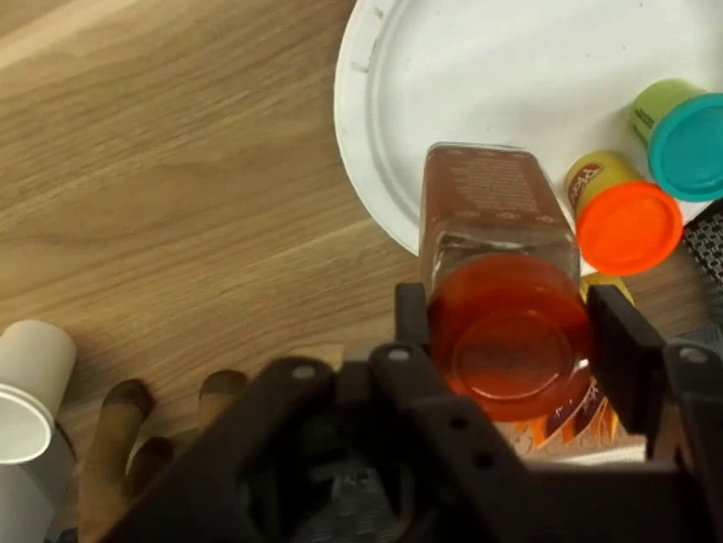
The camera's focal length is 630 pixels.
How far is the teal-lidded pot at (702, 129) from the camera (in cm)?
28.6
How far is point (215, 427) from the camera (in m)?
0.10
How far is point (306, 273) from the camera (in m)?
0.38
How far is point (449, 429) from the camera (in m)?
0.10
